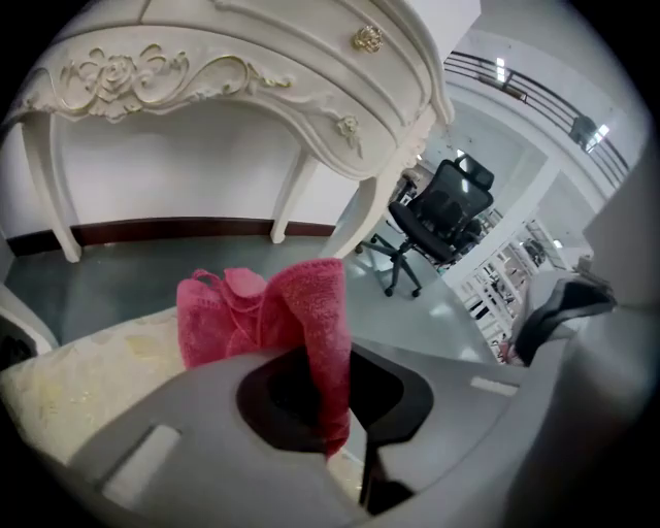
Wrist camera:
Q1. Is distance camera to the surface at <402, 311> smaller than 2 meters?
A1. Yes.

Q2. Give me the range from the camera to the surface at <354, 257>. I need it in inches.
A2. Its depth is about 43.7 inches.

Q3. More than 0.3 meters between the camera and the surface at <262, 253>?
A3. Yes.

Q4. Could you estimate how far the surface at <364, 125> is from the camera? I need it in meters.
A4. 0.168 meters or so.

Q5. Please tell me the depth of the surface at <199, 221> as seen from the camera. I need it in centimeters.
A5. The surface at <199, 221> sits about 52.9 centimeters away.

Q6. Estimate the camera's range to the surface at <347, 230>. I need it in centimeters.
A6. Estimated at 41.6 centimeters.

